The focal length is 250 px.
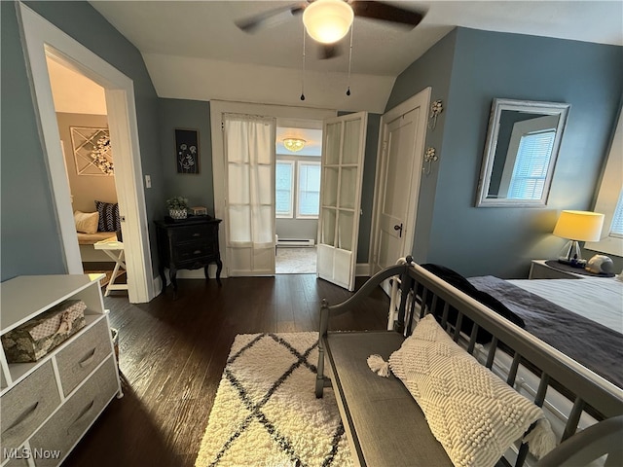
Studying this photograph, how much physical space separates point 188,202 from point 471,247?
3214mm

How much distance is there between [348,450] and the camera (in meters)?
1.25

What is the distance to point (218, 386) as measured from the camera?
1613 mm

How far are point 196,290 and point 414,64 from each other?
11.2ft

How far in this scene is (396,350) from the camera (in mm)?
1336

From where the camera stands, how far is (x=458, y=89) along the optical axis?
1.96 meters

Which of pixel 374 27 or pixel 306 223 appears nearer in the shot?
pixel 374 27

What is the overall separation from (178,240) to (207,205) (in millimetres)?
677

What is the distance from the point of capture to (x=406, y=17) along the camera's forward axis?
1490 mm

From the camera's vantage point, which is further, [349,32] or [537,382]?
[349,32]

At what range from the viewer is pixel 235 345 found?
79.0 inches

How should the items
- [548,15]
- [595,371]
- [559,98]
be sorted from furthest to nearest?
[559,98]
[548,15]
[595,371]

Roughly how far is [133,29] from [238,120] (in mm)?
1176

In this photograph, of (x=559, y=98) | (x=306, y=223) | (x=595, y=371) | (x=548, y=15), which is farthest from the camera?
(x=306, y=223)

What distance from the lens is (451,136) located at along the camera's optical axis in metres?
2.03

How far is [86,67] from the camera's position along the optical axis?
1741 mm

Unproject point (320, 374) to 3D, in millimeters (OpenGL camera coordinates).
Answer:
(56, -845, -1478)

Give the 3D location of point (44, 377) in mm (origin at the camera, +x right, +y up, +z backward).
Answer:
(-1128, -606, -1039)

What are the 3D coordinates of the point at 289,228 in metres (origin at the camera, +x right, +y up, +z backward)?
(-0.51, 0.12, -5.68)

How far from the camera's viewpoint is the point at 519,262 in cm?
241

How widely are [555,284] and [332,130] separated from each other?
2.62 meters

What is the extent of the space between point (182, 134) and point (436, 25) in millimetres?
2765

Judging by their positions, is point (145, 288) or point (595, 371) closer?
point (595, 371)
